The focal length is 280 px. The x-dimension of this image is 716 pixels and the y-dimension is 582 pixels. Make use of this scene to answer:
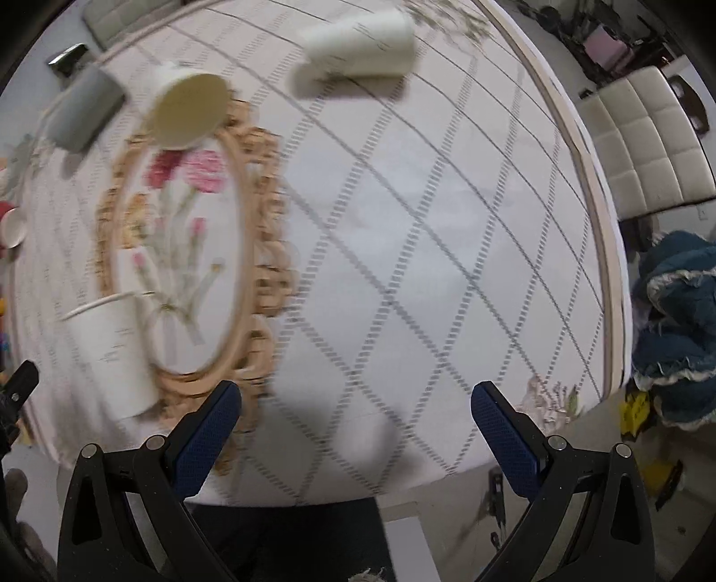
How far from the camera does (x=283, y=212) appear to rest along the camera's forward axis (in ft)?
0.608

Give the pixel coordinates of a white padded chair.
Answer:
(648,148)

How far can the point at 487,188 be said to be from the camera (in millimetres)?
190

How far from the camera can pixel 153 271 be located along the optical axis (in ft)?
0.599

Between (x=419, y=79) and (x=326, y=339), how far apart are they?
242mm

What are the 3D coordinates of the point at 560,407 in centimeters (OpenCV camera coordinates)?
(19.6, 10.0, 19.6)

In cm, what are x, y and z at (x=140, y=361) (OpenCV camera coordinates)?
(-17.7, 4.8, 17.2)

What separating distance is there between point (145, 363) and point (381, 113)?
0.284 meters

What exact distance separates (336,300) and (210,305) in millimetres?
94

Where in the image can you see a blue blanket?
(675, 323)

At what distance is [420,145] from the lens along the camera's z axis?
0.614 feet

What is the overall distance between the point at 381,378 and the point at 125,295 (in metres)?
0.223

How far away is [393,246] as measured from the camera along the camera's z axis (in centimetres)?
18.8

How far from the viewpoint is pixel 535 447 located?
0.197 ft

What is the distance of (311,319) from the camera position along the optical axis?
187mm

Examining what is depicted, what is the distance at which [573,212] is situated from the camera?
0.193 metres
